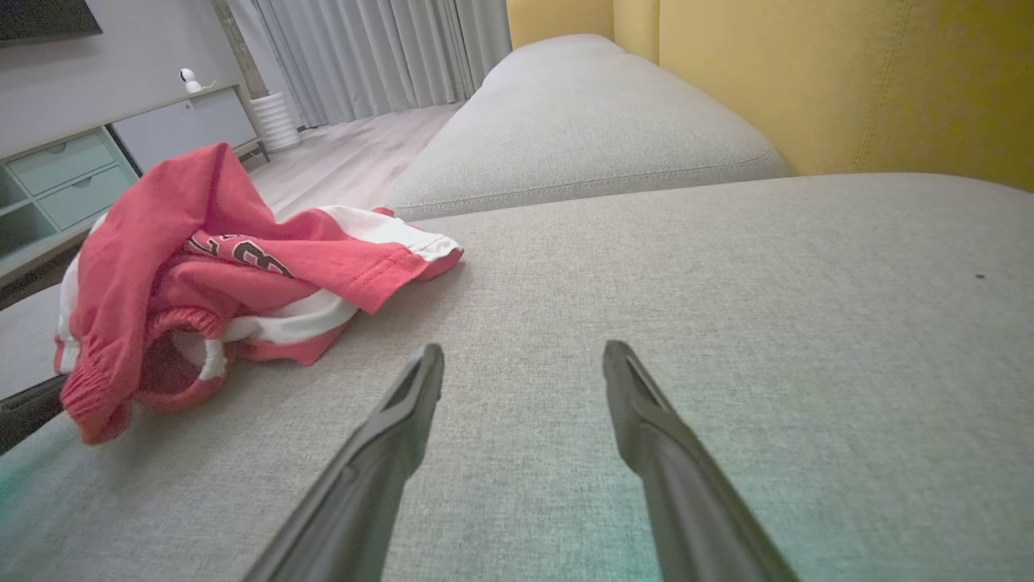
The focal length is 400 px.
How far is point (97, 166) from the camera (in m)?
1.625
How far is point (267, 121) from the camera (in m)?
2.684
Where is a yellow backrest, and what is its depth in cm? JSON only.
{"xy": [808, 80], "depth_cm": 46.5}
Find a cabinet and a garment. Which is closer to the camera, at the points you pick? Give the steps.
Cabinet: pixel (73, 179), depth ~ 153.8 cm
Garment: pixel (219, 275), depth ~ 18.2 cm
Compare the depths: 18.2 < 153.8
Closer to the camera: garment
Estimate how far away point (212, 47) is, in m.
2.565
